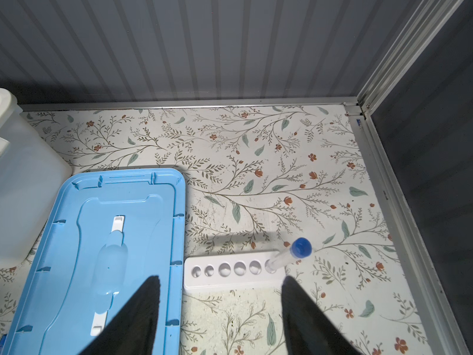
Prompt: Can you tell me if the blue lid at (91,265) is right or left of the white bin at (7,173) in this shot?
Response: right

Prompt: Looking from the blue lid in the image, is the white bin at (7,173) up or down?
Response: up

